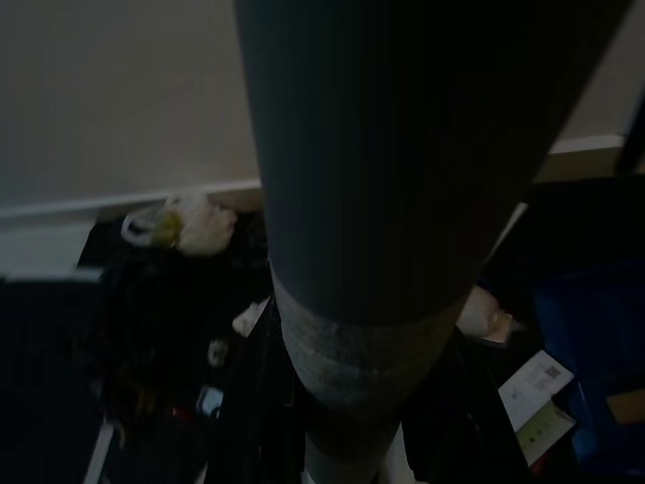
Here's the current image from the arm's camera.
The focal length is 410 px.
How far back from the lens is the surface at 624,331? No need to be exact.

around 54 cm

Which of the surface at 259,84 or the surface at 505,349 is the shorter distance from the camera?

the surface at 259,84

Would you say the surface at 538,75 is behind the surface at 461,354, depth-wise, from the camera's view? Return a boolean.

false

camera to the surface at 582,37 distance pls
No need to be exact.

around 4 cm

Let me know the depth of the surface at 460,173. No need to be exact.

around 4 cm

